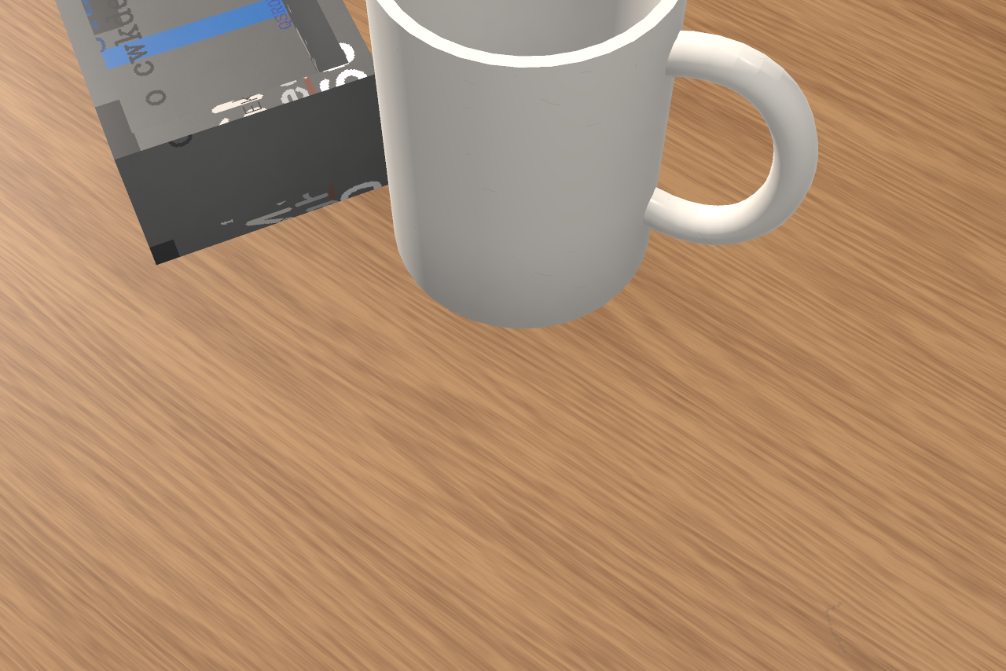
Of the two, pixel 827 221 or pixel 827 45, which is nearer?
pixel 827 221

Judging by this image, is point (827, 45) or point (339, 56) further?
point (827, 45)

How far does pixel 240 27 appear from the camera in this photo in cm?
40.0

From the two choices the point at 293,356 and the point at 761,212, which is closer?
the point at 761,212

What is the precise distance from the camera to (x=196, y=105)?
0.38 m

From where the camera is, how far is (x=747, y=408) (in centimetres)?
33.6

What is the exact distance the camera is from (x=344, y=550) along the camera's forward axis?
31.6 centimetres

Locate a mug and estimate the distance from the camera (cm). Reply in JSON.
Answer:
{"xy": [558, 146], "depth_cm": 28.6}

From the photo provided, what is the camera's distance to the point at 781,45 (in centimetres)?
40.0

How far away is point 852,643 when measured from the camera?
304 mm

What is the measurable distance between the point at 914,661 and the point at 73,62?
0.943 feet

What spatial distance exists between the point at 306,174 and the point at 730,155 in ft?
0.39

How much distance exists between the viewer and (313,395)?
33.8 cm

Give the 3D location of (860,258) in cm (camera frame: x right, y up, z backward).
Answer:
(9.7, 2.1, -36.0)

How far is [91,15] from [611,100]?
19.9 cm

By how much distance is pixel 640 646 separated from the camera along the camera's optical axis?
0.30 m

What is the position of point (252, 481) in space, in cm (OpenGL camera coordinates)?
(-6.1, -3.6, -32.6)

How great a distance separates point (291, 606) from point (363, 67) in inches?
5.28
